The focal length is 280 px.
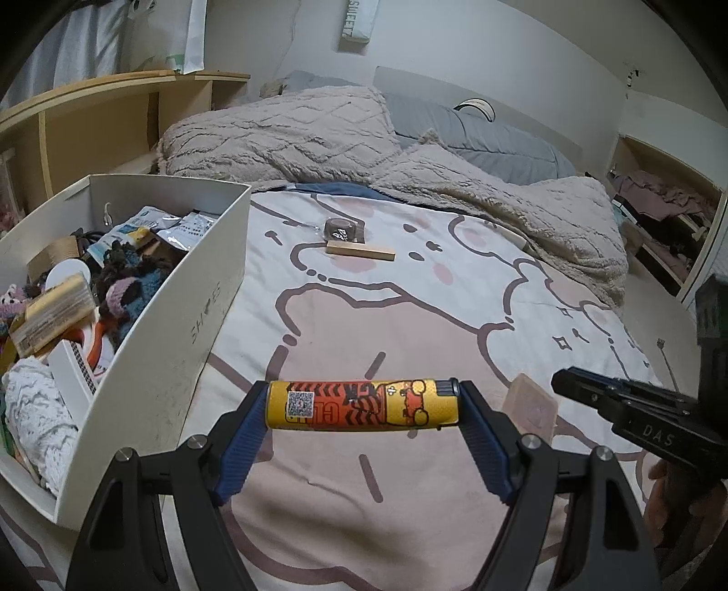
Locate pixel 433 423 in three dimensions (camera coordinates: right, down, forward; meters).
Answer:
(0.028, 0.043, 0.100)

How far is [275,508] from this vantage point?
142 mm

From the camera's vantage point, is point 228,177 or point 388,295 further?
point 228,177

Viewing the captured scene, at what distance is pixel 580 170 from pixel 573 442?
1.575m

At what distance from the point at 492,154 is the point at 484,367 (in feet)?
2.794

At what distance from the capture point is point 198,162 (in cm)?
40.1

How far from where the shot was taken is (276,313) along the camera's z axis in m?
0.281

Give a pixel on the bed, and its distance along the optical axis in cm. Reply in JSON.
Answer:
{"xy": [408, 292], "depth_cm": 34.4}

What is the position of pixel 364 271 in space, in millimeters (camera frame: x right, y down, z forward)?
(5, -55, 367)

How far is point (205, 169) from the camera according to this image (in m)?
0.411

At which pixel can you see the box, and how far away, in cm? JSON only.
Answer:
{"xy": [182, 292], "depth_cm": 14.9}

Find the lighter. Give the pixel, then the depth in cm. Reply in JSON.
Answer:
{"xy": [364, 404], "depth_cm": 10.2}

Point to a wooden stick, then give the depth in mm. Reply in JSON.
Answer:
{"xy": [361, 251], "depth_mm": 387}

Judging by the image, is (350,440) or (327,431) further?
(350,440)

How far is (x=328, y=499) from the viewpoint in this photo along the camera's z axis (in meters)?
0.156

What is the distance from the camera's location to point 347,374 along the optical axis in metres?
0.241

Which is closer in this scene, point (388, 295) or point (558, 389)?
point (558, 389)

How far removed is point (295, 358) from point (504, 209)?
516 millimetres

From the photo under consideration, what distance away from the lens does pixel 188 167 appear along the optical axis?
39.5 centimetres

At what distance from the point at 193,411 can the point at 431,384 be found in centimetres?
18.3

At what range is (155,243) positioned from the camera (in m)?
0.206
